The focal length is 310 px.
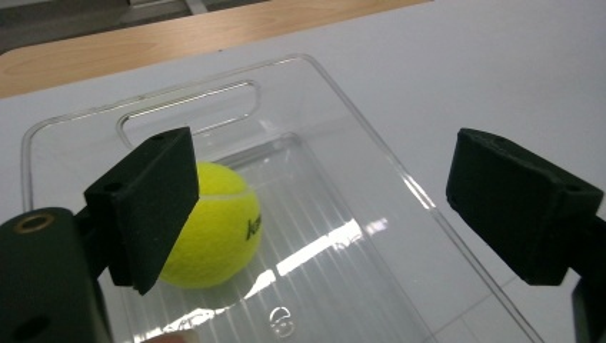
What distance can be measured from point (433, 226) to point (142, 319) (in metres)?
0.195

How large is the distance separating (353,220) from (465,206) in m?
0.128

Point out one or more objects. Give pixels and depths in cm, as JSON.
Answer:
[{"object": "tennis ball", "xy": [219, 232], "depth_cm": 14.5}]

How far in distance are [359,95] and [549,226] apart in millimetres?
238

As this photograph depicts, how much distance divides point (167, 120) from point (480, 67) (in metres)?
0.322

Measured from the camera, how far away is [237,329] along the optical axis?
0.564 feet

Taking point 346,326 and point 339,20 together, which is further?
point 339,20

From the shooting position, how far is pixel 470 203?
0.090 metres

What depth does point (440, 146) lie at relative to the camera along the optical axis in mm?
266

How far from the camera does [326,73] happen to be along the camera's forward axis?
29.4 cm

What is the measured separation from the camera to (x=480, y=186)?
0.281ft

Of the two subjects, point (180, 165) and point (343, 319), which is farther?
point (343, 319)

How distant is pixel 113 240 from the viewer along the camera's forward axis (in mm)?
67

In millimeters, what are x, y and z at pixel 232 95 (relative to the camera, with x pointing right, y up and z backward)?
(-63, 68, -274)

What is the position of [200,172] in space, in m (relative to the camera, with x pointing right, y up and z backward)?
(-0.051, 0.000, -0.154)

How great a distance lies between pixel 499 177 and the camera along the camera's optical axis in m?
0.080

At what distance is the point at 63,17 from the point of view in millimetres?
1380
